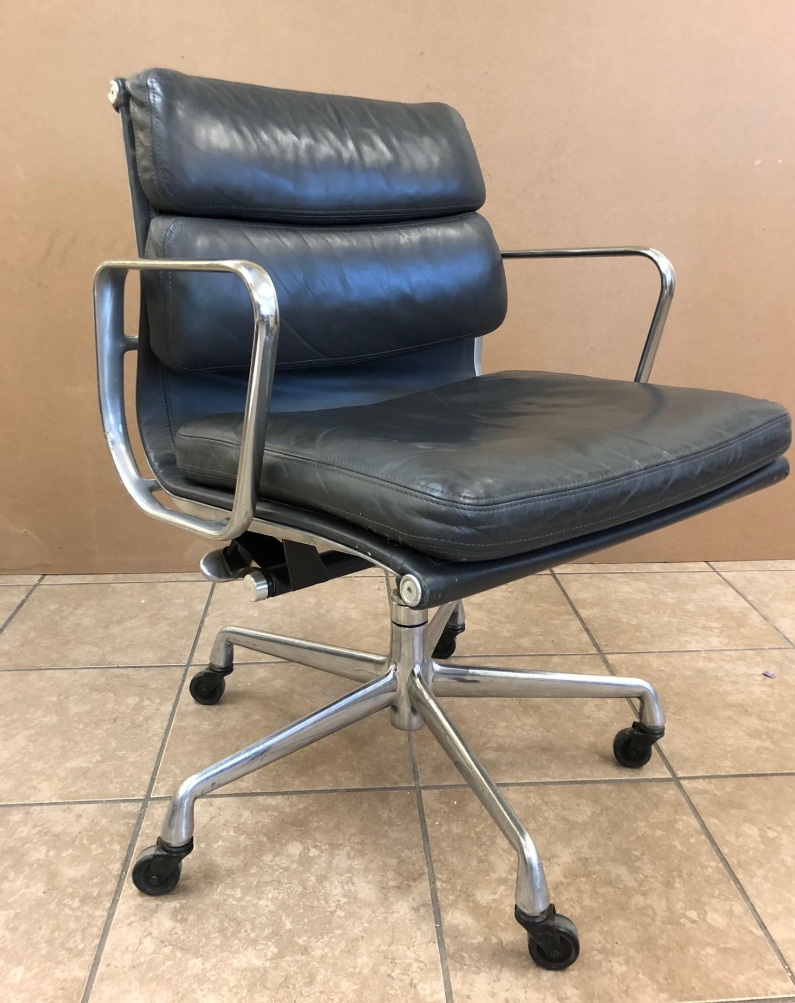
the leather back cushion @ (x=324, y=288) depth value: 1.27m
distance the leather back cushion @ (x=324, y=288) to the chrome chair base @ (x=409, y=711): 0.48m
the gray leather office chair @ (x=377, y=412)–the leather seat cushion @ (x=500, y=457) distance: 0.24m
